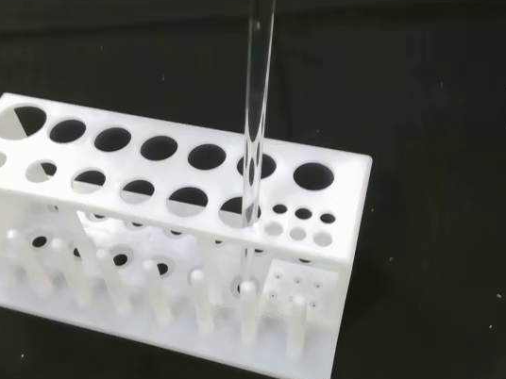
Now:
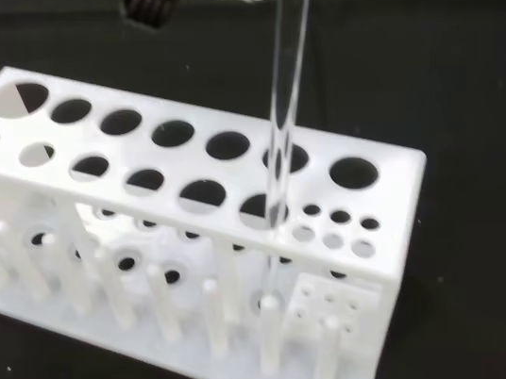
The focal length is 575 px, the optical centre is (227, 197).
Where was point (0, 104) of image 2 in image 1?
[3, 127]
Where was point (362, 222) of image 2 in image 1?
[322, 218]
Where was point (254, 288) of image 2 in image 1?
[234, 275]
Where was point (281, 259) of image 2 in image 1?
[256, 250]
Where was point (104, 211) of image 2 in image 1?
[96, 215]
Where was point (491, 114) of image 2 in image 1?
[431, 112]
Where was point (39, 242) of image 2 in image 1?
[41, 245]
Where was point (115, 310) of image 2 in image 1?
[115, 300]
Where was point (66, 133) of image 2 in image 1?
[65, 151]
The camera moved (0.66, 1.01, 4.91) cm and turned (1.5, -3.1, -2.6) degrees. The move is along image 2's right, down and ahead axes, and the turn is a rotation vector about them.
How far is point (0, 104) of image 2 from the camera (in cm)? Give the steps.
Same point in image 1: (3, 127)
Lens distortion: small
With the camera's turn undone = (3, 127) rotated by (-1.5, 3.1, 2.6) degrees = (42, 134)
Shift in x = 42 - 0 = 42 px
Pixels from centre = 42 - 227 = -185 px
Depth = (focal length · move right - pixels from centre · move ahead) / shift = (575 · 0.66 - (-185) · 4.91) / 42 = (379.5 - (-908.35)) / 42 = 1287.85 / 42 = 30.7 cm
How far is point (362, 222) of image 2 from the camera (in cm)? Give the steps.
Same point in image 1: (322, 218)
Lens distortion: small
With the camera's turn undone = (322, 218) rotated by (-1.5, 3.1, 2.6) degrees = (353, 238)
Shift in y = 238 - 222 = 16 px
Pixels from centre = 238 - 197 = 41 px
Depth = (focal length · move down - pixels from centre · move ahead) / shift = (575 · 1.01 - 41 · 4.91) / 16 = (580.75 - 201.31) / 16 = 379.44 / 16 = 23.7 cm
